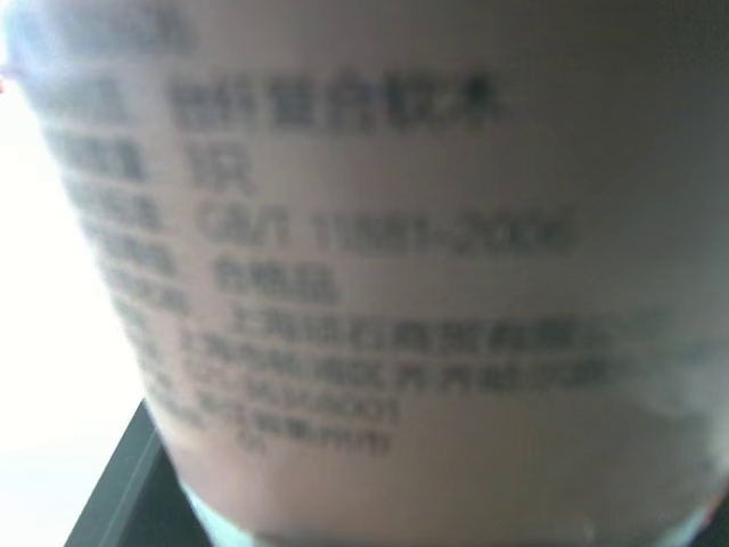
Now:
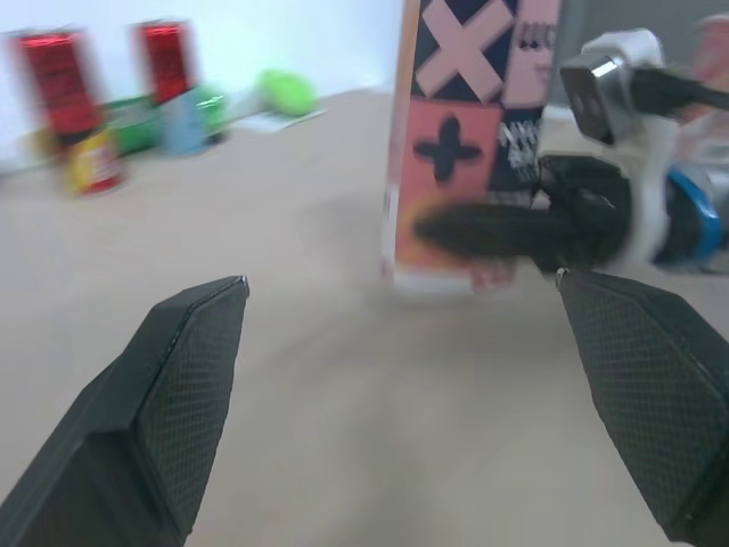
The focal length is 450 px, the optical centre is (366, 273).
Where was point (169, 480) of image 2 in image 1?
on the gripper
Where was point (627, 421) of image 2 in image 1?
on the gripper
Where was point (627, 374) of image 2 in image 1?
on the gripper
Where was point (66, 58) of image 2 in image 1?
out of view
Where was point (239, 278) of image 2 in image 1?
moved
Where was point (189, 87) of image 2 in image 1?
out of view
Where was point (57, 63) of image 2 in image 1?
out of view
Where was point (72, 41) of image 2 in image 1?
out of view
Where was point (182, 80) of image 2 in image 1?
out of view
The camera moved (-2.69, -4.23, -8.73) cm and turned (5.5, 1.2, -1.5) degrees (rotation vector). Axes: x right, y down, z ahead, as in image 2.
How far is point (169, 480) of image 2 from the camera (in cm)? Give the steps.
In image 1: it moves with the camera, so can't triangulate
Estimated depth: about 6.2 cm
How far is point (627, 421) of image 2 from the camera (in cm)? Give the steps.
In image 1: it moves with the camera, so can't triangulate
Estimated depth: about 7.7 cm
